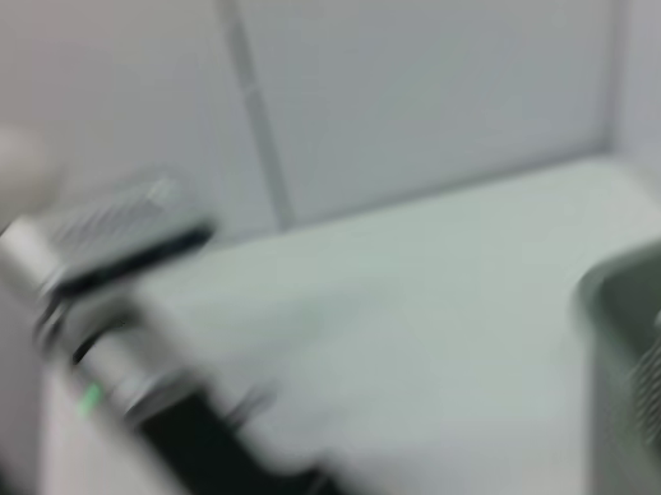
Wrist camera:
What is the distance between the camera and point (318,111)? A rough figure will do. ~69 centimetres
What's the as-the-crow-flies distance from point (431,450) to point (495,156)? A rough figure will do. ~35 centimetres
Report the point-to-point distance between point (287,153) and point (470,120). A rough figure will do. ~18 centimetres
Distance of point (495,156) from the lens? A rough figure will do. ~78 centimetres
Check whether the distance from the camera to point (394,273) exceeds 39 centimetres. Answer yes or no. Yes
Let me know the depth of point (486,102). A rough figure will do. ~73 centimetres
